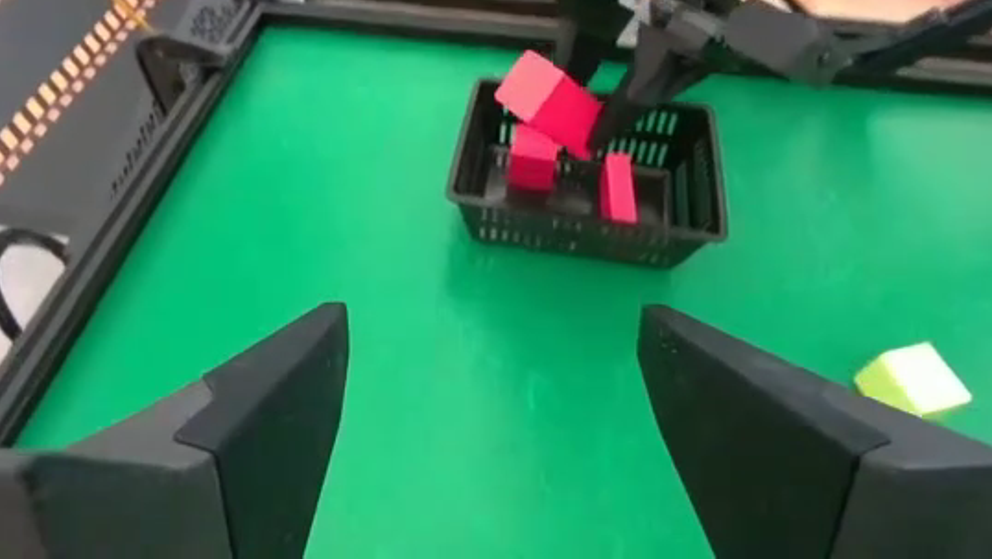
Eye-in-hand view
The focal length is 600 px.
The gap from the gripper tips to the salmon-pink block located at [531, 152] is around 27 centimetres.
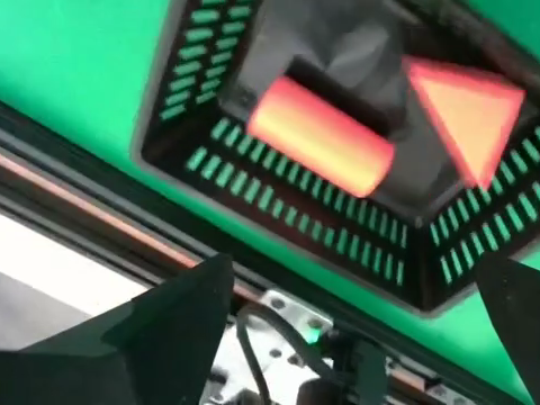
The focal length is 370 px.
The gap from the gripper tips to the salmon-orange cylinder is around 7 centimetres.
